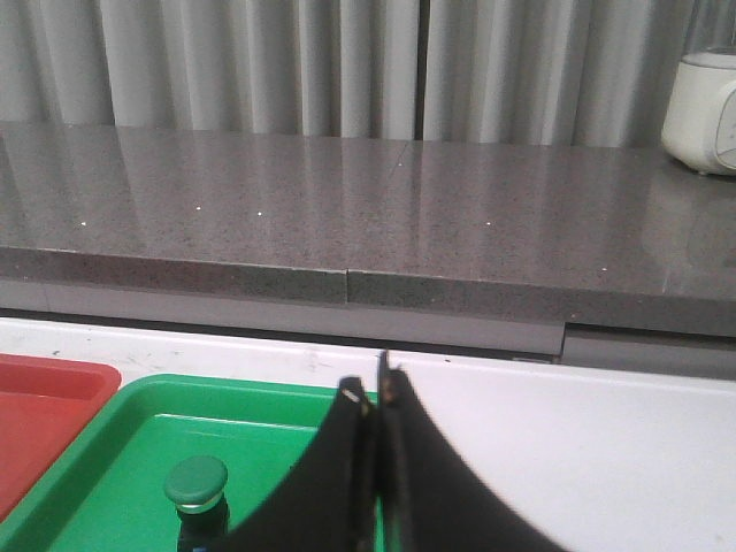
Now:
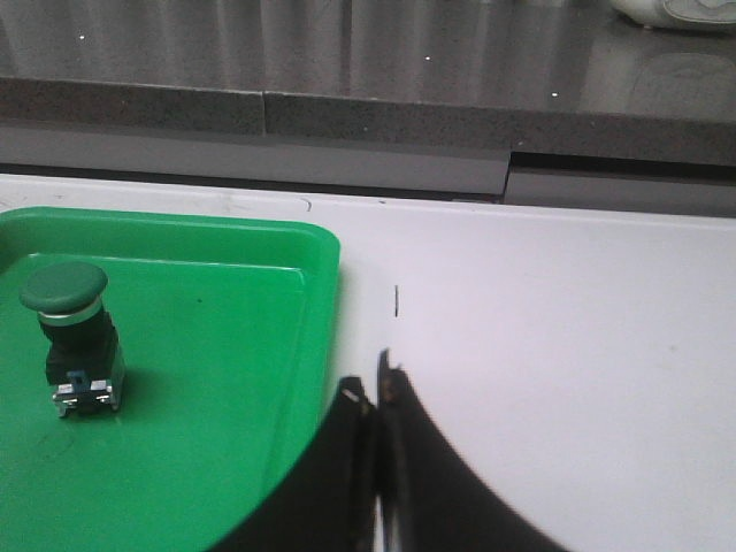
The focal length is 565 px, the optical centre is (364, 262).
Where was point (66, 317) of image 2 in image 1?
[196, 507]
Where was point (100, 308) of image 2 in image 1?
[221, 497]
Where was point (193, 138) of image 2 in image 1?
[287, 303]
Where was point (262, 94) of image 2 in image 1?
[346, 273]
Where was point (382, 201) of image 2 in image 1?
[447, 360]
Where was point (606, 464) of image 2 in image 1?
out of view
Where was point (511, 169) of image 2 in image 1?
[567, 333]
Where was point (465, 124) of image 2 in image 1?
[521, 298]
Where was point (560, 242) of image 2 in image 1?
[614, 410]
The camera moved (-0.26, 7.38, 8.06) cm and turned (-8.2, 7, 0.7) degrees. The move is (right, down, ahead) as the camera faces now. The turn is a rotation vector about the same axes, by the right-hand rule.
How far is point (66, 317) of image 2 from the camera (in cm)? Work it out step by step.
Same point in image 1: (196, 507)
Lens distortion: small
Without the rotation = (196, 507) rotated by (8.2, -7, -0.7) degrees = (131, 427)
Shift in y = 427 - 317 = 110 px
Pixels from centre = 427 - 262 = 165 px
Depth = (focal length × move down - pixels from centre × move ahead) / shift = (565 × 7.38 - 165 × 8.06) / 110 = (4169.7 - 1329.9) / 110 = 2839.8 / 110 = 25.8 cm
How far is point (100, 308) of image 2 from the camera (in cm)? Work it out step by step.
Same point in image 1: (221, 497)
Lens distortion: small
Without the rotation = (221, 497) rotated by (8.2, -7, -0.7) degrees = (156, 416)
Shift in y = 416 - 308 = 108 px
Pixels from centre = 416 - 262 = 154 px
Depth = (focal length × move down - pixels from centre × move ahead) / shift = (565 × 7.38 - 154 × 8.06) / 108 = (4169.7 - 1241.24) / 108 = 2928.46 / 108 = 27.1 cm
